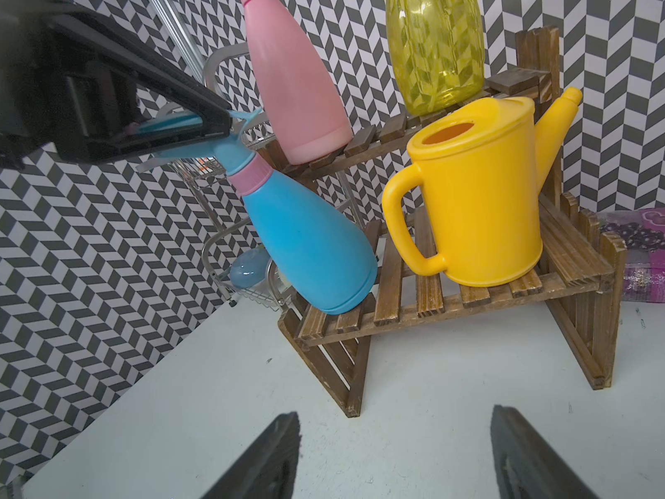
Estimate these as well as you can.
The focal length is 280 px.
### If I'm looking through this camera, how far away is point (x=56, y=428), in mm?
602mm

### What distance is the blue cone-shaped plastic spray bottle @ (x=310, y=242) from the camera at, in mm?
248mm

### How far off is point (x=326, y=137) from whoever took this picture, in mm?
304mm

### What's the distance to point (x=474, y=426) from the camera position, in mm?
273mm

